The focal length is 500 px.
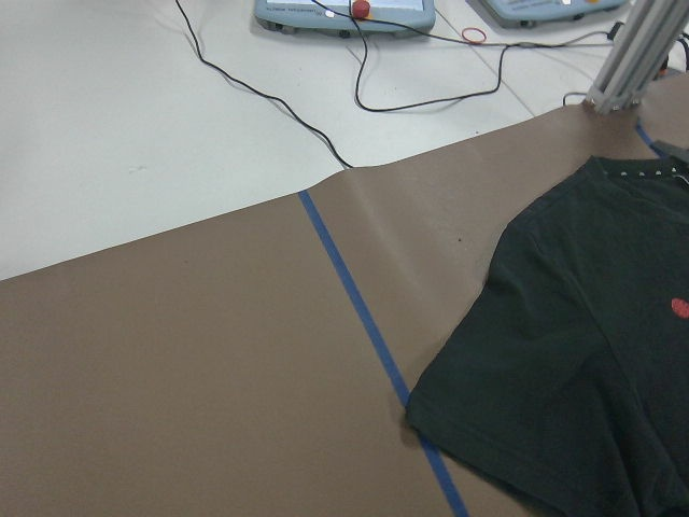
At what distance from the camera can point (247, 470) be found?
36.9 centimetres

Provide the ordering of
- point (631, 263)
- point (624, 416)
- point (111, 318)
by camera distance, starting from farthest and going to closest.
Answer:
point (631, 263) → point (111, 318) → point (624, 416)

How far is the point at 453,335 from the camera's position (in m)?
0.43

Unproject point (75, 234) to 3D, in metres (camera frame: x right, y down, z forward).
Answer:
(-0.320, -0.032, 0.596)

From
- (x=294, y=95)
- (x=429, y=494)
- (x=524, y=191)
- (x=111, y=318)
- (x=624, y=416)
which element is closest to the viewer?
(x=429, y=494)

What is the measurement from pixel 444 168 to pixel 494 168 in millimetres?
56

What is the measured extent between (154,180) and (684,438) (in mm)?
624

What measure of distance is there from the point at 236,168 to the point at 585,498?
53.1 centimetres

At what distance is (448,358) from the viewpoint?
0.42 m

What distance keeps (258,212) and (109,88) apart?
415mm

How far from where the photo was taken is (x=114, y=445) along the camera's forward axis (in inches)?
14.74

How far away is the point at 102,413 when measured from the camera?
0.39 meters

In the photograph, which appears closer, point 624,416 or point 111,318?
point 624,416

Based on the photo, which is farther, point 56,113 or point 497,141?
point 56,113

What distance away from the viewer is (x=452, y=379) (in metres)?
0.41

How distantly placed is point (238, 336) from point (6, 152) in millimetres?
475

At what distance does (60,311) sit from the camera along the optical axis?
0.43m

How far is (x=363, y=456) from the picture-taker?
0.38 m

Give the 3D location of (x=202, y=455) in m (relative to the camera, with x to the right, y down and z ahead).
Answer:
(-0.106, 0.145, 0.374)

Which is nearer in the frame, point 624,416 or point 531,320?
point 624,416

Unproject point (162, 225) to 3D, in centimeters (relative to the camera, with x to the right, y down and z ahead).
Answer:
(-22.2, -4.3, 60.8)

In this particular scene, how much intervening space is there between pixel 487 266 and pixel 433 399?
147mm

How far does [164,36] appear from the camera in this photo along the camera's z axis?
2.680 ft
